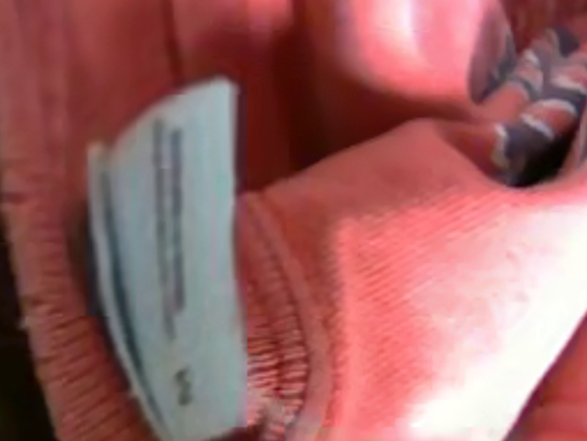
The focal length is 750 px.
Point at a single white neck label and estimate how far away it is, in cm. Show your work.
Location: (174, 268)
Edge pixels: (91, 275), (234, 269)
Apparent size = sqrt((234 - 91)^2 + (275 - 269)^2) = 143 px
Real size ≈ 1.6 cm
Distance from the camera = focal length * real size / apparent size = 750 * 1.6 / 143 = 8.4 cm
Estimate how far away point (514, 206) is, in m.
0.104
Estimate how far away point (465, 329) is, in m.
0.101
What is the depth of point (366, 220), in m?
0.094
